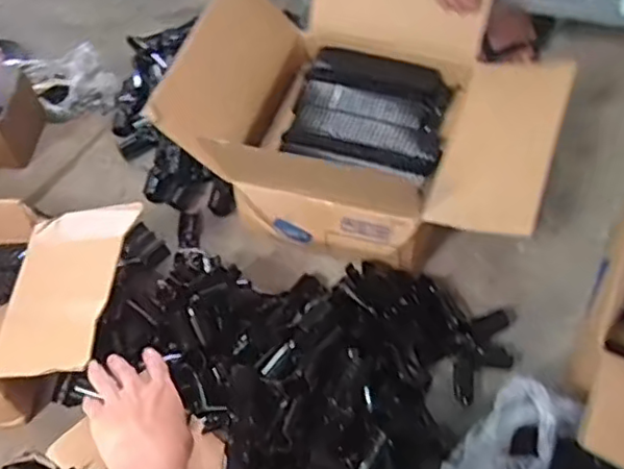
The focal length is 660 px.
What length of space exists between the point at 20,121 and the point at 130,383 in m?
0.659

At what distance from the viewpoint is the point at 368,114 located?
1019mm

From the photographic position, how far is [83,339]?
0.741 meters

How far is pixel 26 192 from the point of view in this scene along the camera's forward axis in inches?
43.47

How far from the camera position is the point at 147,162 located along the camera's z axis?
1.091 metres

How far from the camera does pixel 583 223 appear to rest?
99.3 centimetres

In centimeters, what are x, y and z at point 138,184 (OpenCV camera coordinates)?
(-28.0, -7.2, 106.9)

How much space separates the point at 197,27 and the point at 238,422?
0.561 metres

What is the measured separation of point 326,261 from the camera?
96.9cm

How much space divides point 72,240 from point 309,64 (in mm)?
468

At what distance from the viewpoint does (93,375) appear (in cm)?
63.6

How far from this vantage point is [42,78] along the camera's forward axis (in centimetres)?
119.7

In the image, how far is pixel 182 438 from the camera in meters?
0.531

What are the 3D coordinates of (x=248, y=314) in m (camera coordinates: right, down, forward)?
(-0.084, 0.109, 0.856)

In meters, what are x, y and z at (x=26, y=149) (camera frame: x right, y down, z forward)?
(-0.470, -0.132, 1.100)

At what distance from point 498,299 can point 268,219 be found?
343 millimetres
